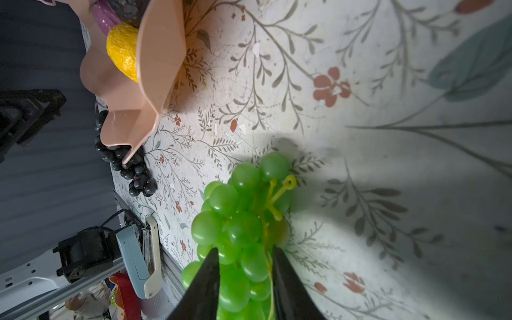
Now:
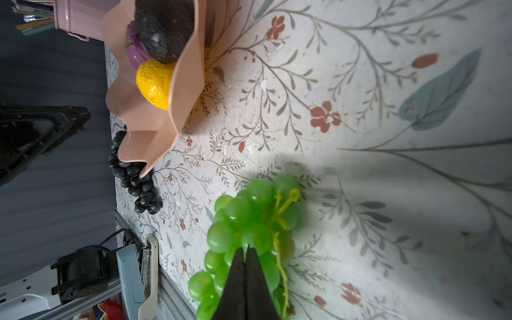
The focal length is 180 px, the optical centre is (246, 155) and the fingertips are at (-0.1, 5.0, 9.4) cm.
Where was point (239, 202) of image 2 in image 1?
[225, 190]
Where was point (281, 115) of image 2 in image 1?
[278, 87]
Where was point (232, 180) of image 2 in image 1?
[226, 162]
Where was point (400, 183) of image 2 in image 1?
[422, 168]
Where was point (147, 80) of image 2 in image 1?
[119, 50]
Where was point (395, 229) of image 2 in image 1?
[410, 220]
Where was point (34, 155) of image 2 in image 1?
[6, 146]
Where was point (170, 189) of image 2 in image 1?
[162, 171]
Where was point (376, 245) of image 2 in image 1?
[386, 236]
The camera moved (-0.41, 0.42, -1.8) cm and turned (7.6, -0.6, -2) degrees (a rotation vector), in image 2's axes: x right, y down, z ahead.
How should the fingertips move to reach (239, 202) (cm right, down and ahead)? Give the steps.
Same point in image 1: (225, 190)
Lens distortion: small, but non-square pixels can throw off triangulation
Depth ≈ 12.1 cm
Right of the camera ≈ -0.5 cm
Down from the camera ≈ 2.9 cm
From the fingertips = (right, down, depth) - fingertips = (-0.5, 2.9, 12.1) - (-0.1, 5.0, 9.4) = (-0.4, -2.1, 2.7) cm
Is that point where the fingertips would close? no
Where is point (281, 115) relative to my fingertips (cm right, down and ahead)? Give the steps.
Same point in image 1: (278, 87)
Lens distortion: small
With the camera's turn undone = (278, 87) rotated by (-7.6, 0.6, 2) degrees = (281, 114)
Shift in y = 114 - 115 = -1 px, too small to triangulate
Depth ≈ 13.8 cm
Right of the camera ≈ 2.7 cm
Down from the camera ≈ -2.9 cm
From the fingertips = (right, down, depth) - fingertips = (2.7, -2.9, 13.8) - (-0.1, 5.0, 9.4) = (2.8, -7.9, 4.4) cm
Is that point where the fingertips would close? no
